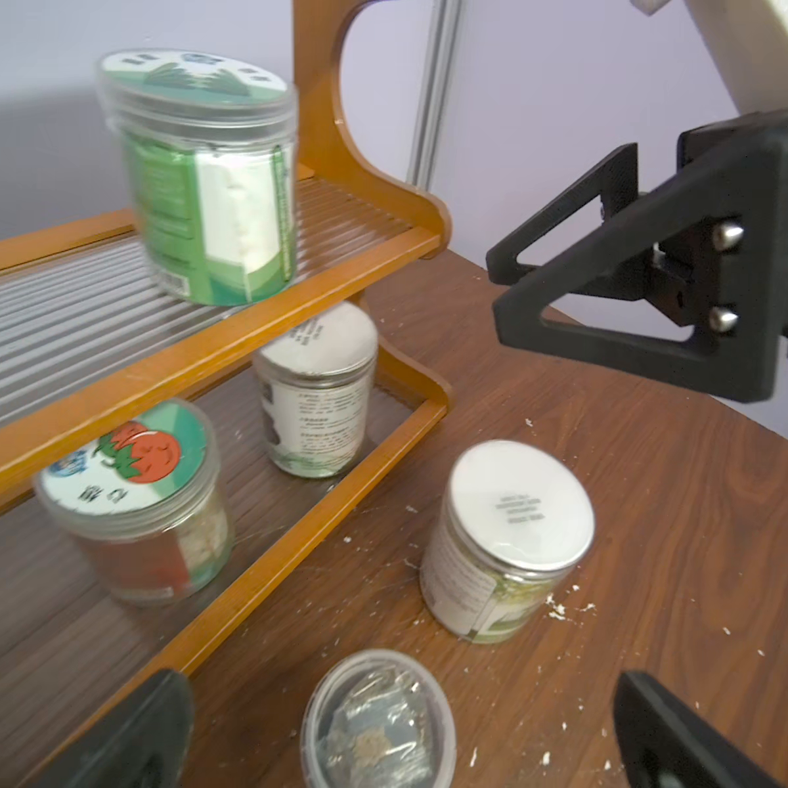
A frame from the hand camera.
forward reach from fingertips to the white-lidded jar at <313, 368> (m): 0.194
lateral correction for the white-lidded jar at <313, 368> (m; count left as positive): 0.050
